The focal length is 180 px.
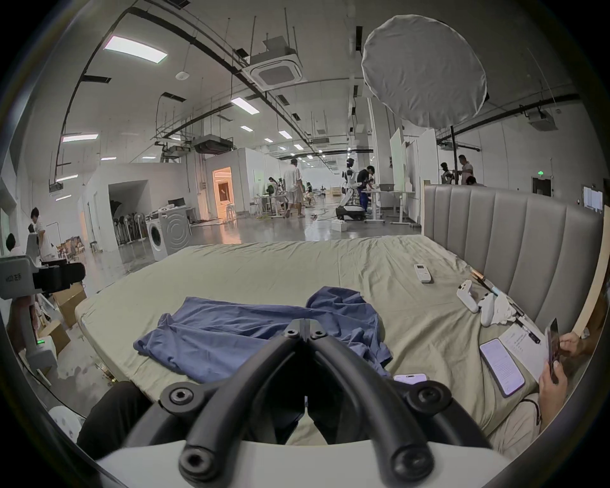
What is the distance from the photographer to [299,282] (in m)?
0.670

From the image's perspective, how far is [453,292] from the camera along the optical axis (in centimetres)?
45.5

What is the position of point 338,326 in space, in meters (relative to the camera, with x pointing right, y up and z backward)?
(0.083, -0.205, -0.415)

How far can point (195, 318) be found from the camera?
1.495 feet

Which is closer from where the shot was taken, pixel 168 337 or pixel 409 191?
pixel 168 337

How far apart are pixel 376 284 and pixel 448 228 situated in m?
0.555

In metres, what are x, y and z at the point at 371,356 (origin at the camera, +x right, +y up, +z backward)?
(0.136, -0.231, -0.308)

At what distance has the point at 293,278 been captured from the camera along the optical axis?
0.708 m

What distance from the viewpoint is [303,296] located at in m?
0.583

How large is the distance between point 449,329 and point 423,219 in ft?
2.980

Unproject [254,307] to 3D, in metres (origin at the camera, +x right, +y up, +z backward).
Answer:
(-0.149, -0.183, -0.494)

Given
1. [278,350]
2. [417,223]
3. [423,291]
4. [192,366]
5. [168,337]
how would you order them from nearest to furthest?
[278,350]
[192,366]
[168,337]
[423,291]
[417,223]

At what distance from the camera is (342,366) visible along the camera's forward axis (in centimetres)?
6.4

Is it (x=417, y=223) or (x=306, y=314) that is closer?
(x=306, y=314)

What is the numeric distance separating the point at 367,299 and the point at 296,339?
0.496 meters

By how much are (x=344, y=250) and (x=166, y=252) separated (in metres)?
2.717

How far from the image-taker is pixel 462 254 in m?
0.632

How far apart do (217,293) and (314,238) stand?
2.447 meters

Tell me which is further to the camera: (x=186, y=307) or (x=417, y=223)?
(x=417, y=223)

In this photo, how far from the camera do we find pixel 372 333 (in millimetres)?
374

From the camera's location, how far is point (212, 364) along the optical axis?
0.302m

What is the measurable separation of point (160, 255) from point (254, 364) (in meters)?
3.316

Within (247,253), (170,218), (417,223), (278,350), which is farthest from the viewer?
(417,223)
